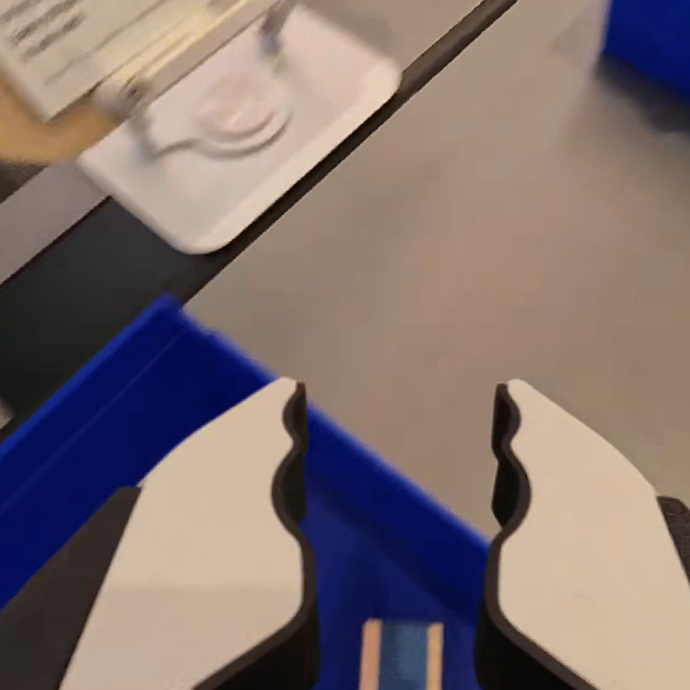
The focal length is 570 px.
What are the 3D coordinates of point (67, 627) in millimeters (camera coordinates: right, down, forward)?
(-33, 35, 69)

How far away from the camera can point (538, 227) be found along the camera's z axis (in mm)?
409

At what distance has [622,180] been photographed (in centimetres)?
41.6

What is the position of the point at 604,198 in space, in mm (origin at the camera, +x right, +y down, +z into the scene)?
(189, -101, 411)

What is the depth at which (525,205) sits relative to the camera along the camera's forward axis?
41.9 centimetres

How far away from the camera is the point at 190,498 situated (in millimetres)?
91

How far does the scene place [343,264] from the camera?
0.420m

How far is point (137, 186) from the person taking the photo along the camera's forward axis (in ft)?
1.562

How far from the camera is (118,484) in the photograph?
345 millimetres

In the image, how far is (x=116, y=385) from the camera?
307mm

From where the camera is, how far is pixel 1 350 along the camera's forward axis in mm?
432
